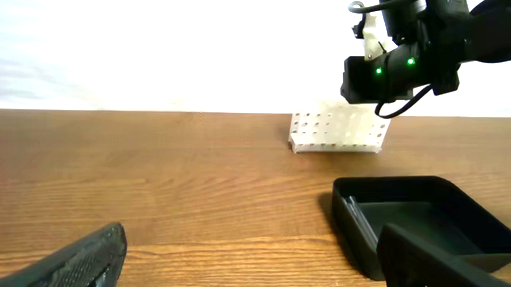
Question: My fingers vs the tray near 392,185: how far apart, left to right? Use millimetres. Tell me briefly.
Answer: 197 mm right, more or less.

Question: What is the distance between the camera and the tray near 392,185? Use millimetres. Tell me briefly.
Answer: Looks like 369 mm.

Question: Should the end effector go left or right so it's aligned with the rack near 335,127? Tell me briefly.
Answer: Looks like right.

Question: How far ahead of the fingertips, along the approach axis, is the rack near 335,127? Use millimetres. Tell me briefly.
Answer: Something like 372 mm.

